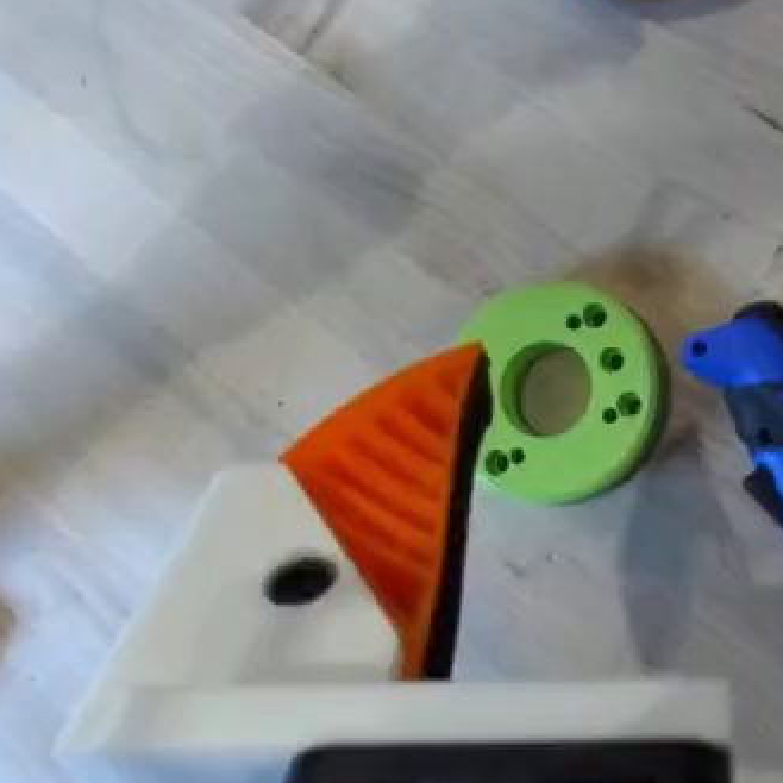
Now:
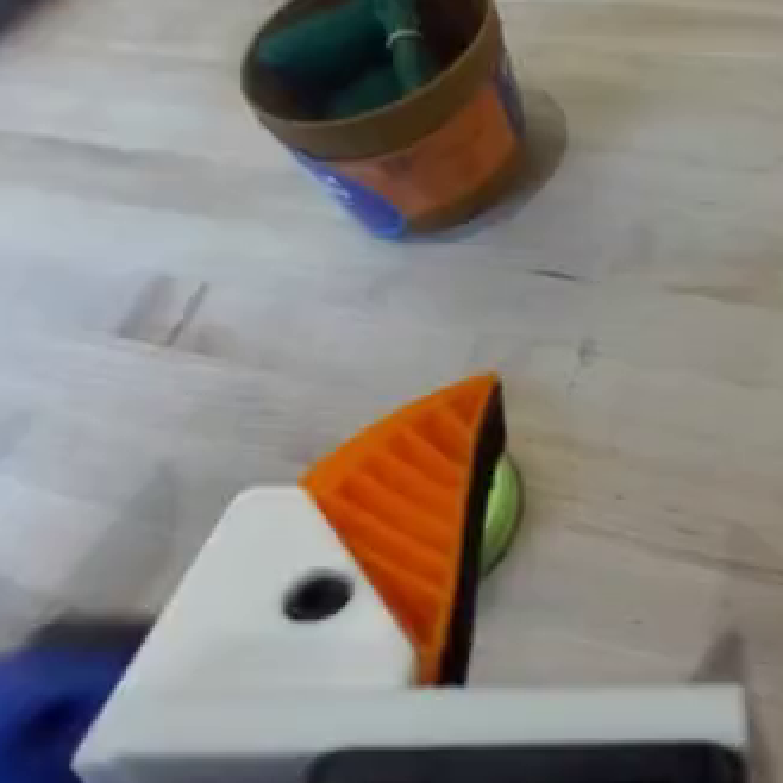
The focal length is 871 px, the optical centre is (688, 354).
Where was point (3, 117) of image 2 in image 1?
out of view
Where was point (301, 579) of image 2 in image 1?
on the gripper
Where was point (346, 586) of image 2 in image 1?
on the gripper
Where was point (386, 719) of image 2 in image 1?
on the gripper
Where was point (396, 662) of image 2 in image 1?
on the gripper
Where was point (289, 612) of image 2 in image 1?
on the gripper
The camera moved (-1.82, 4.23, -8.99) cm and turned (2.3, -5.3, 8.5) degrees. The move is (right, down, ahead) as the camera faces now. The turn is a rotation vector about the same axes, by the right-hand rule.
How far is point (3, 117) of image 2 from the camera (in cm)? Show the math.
Match in image 1: out of view, so can't triangulate
Depth by eye ≈ 54.8 cm
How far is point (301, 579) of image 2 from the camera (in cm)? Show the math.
Match in image 1: it moves with the camera, so can't triangulate
Depth by eye ≈ 12.1 cm
